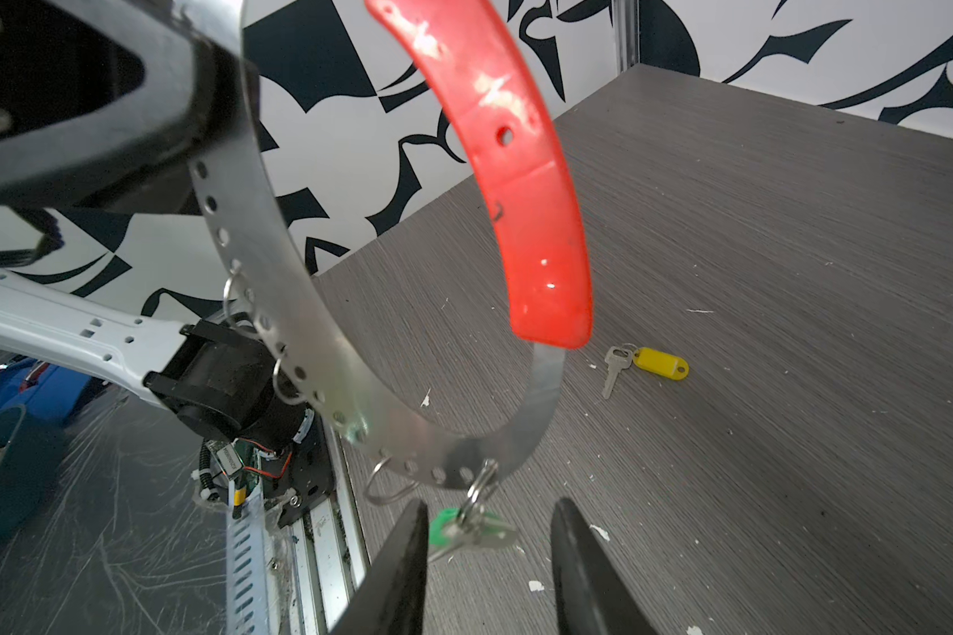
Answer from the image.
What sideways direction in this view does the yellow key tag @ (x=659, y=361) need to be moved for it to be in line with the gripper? Left.
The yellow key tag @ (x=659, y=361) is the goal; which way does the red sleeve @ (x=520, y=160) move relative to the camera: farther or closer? Farther.
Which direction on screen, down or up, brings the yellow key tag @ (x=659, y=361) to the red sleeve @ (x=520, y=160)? Up.
